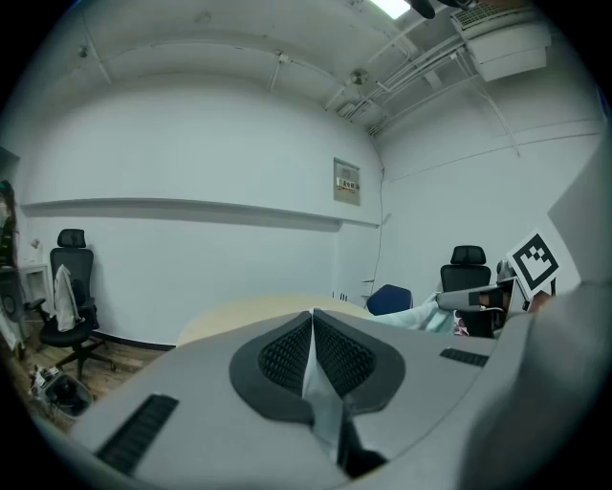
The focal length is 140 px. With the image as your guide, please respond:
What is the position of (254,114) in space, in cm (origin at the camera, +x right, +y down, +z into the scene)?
(-50.9, -127.1, 109.4)

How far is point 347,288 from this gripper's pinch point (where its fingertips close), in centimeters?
172.7

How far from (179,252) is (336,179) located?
1.737 meters

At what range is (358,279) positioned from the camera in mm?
1759

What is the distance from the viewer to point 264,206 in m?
1.190

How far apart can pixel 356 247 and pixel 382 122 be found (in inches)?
72.36

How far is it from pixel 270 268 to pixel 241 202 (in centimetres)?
66.6

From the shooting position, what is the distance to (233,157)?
1.052 metres

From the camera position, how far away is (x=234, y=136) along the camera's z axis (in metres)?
1.037

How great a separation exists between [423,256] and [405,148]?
55.62 inches

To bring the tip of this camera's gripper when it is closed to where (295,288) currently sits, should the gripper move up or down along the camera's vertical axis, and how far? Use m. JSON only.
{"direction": "down", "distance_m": 0.427}

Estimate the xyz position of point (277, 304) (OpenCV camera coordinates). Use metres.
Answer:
(-0.185, 0.396, 0.877)

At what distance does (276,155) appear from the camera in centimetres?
122.1

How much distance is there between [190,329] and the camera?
47.7 centimetres

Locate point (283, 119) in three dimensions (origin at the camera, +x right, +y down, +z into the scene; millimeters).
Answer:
(-242, -1301, 1226)

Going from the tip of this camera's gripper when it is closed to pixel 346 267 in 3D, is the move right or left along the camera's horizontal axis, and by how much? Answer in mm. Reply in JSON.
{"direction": "right", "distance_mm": 469}

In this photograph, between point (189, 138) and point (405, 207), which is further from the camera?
point (405, 207)

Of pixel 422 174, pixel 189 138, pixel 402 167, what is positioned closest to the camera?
pixel 189 138

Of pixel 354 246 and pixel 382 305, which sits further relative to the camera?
pixel 354 246

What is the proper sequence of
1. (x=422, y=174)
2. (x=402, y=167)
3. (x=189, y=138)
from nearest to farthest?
1. (x=189, y=138)
2. (x=422, y=174)
3. (x=402, y=167)

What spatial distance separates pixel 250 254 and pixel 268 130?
1.211m

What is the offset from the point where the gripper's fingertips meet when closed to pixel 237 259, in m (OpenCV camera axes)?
(-0.636, 0.097, 1.126)

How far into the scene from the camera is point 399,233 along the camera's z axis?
1.683m

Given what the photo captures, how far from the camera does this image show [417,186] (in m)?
1.434

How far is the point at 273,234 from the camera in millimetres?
1388

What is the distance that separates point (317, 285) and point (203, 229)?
1303mm

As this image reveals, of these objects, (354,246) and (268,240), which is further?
(354,246)
